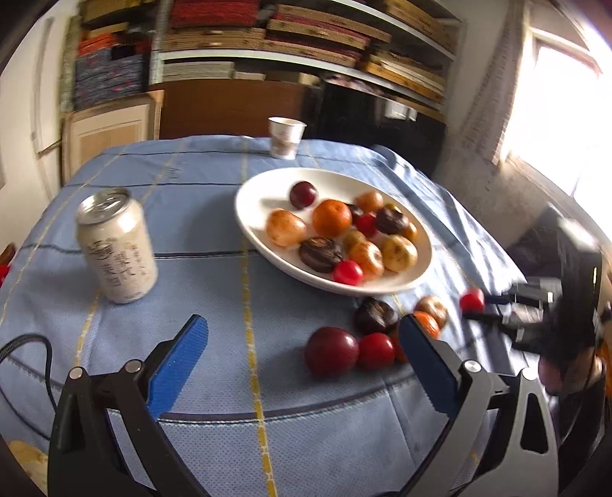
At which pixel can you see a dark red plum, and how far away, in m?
(331,351), 0.152 m

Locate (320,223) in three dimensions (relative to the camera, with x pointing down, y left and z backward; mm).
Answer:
(-32, -20, -266)

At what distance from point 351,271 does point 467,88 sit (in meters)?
1.842

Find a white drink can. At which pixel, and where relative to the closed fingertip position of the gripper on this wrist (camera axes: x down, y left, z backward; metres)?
(117, 247), offset (-0.038, 0.136, -0.003)

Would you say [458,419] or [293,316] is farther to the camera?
[293,316]

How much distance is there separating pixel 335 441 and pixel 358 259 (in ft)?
0.534

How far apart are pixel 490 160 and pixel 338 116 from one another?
3.171 ft

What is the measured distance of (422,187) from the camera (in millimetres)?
531

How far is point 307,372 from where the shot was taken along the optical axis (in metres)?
0.166

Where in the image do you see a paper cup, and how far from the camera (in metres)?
[286, 137], 0.449 metres

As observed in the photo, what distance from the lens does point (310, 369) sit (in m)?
0.158

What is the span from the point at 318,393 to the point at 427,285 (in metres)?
0.198

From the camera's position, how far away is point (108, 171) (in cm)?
33.0

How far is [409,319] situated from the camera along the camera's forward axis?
0.330 feet

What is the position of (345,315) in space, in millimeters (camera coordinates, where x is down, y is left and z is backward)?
(60, -40, -213)

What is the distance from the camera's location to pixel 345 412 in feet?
0.471

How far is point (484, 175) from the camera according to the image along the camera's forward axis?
1.153 meters

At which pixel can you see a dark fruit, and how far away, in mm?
(376, 315), 193 mm

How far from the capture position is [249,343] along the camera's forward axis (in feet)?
0.574

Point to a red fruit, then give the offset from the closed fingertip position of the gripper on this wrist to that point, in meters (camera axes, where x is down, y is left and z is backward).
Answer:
[376,350], offset (0.040, -0.056, -0.033)

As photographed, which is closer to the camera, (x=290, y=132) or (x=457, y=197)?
(x=290, y=132)

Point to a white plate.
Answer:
(253, 199)

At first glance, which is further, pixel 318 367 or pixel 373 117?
pixel 373 117
